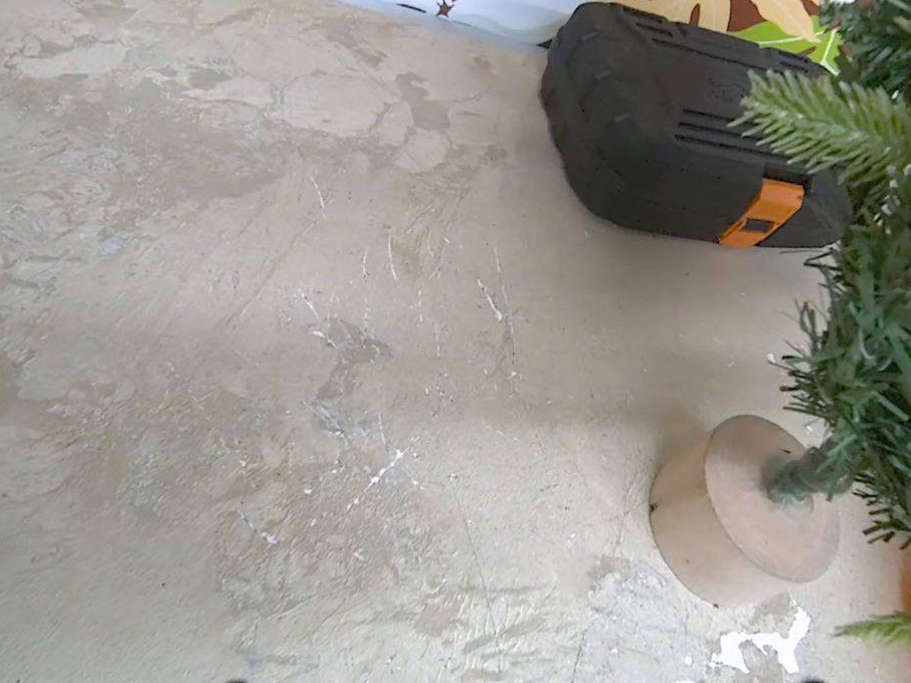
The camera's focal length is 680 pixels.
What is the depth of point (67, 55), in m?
0.338
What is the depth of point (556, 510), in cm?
32.3
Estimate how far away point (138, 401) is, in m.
0.271
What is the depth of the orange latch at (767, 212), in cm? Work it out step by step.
True span: about 5.0 cm
Edge pixels: (742, 246), (790, 183)
Span in pixels = sqrt((790 - 742)^2 + (246 - 183)^2) = 79 px
Distance = focal length * true span / span in pixels = 680 * 5.0 / 79 = 43.0 cm
